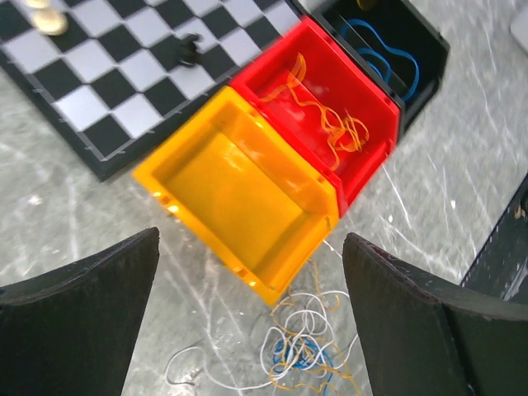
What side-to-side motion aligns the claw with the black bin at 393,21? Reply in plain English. I need to move sideways to line up with the black bin at 393,21, and the move is 16.2 cm to the right.
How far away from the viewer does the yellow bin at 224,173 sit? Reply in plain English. In camera coordinates, the yellow bin at 224,173 has a depth of 36.0 cm.
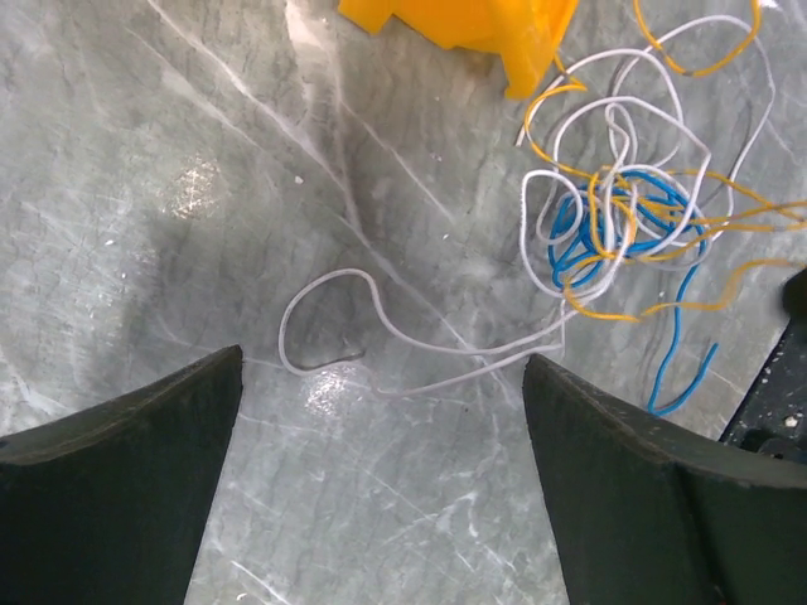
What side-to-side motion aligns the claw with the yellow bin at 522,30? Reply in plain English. I need to move sideways to line up with the yellow bin at 522,30, and the move is 3.6 cm to the right.
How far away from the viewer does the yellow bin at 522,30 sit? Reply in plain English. In camera coordinates, the yellow bin at 522,30 has a depth of 12.4 cm.
